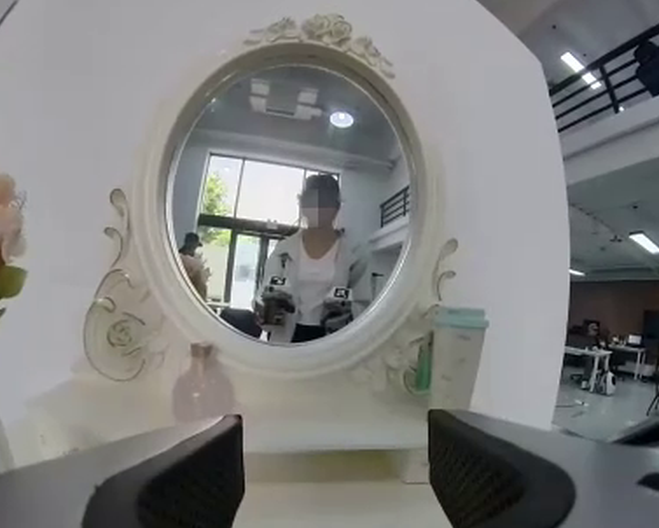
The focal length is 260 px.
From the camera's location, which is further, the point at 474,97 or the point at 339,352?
the point at 474,97

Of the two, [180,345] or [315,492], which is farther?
[180,345]

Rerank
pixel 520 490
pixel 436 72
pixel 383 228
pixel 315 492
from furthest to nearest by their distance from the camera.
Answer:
pixel 436 72 → pixel 383 228 → pixel 315 492 → pixel 520 490

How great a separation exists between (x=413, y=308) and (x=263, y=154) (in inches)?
14.96

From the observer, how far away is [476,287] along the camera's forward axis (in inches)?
20.42

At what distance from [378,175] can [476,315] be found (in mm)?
307

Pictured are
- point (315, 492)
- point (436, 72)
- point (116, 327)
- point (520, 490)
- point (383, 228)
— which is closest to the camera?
point (520, 490)

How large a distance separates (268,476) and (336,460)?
119 millimetres

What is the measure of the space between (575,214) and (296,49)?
13.386 ft

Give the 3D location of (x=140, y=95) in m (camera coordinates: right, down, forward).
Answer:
(-0.338, -0.308, 0.382)

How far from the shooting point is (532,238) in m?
0.58

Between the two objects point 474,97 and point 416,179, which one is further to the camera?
point 474,97

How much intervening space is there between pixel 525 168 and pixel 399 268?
1.659 feet

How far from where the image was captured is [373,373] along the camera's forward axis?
429mm

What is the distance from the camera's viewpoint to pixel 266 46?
1.386 ft

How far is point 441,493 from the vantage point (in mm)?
64

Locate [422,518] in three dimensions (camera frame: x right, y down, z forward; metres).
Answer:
(0.117, 0.325, 0.239)

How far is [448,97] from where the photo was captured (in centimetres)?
54.5

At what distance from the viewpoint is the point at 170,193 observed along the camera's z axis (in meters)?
0.39

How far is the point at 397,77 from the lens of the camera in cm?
47.9

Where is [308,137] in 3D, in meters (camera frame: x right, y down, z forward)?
(-0.040, -0.237, 0.472)

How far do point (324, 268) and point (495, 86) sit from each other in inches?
28.33

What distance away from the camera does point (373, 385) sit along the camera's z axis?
0.43m
